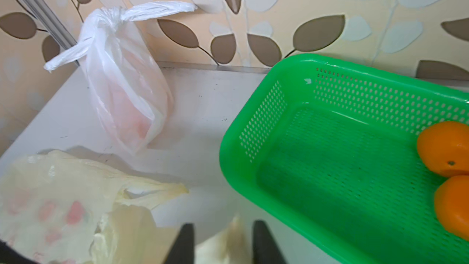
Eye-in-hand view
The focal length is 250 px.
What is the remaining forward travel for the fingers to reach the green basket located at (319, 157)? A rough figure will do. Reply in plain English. In the pointing direction, the distance still to close between the jaws and the green basket located at (319, 157) is 0.28 m.
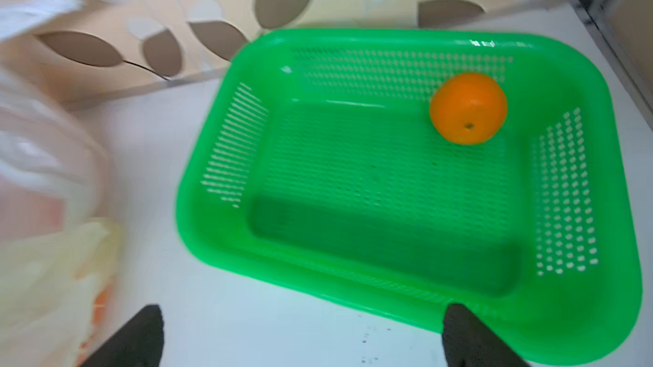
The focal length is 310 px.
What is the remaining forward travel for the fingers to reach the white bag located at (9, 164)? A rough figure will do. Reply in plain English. In the pointing direction, the distance still to close between the jaws and the white bag located at (9, 164) is 0.24 m.
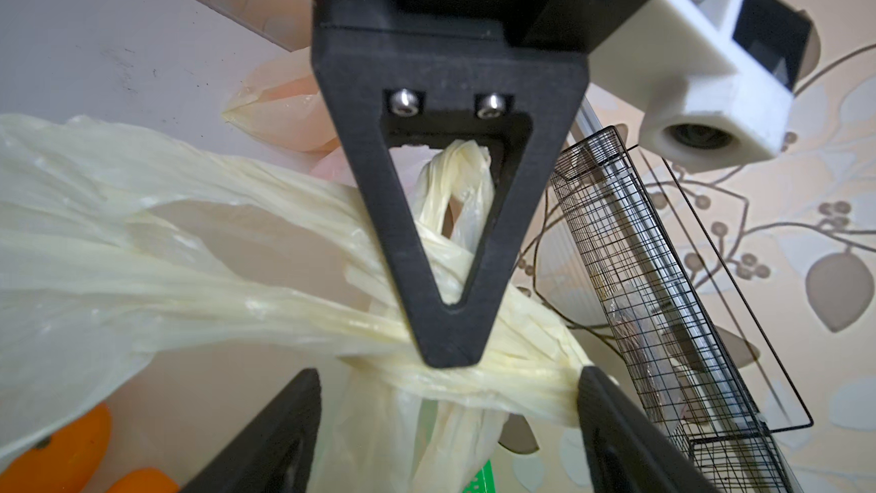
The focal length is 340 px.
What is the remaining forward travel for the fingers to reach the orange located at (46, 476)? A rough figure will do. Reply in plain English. In the pointing direction, the distance still to close between the jaws and the orange located at (46, 476) is 0.06 m.
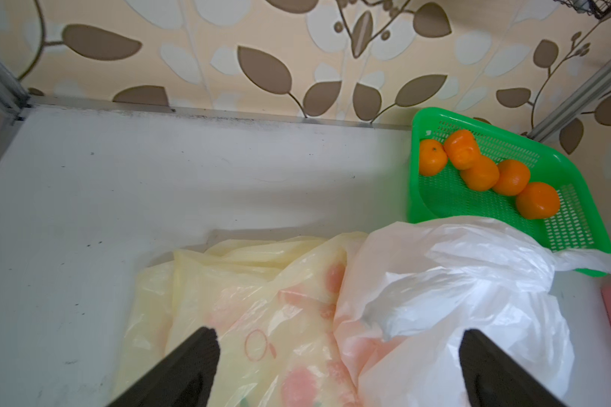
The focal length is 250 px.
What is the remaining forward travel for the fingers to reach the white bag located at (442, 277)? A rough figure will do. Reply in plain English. In the pointing direction, the distance still to close between the jaws and the white bag located at (442, 277) is 0.10 m.
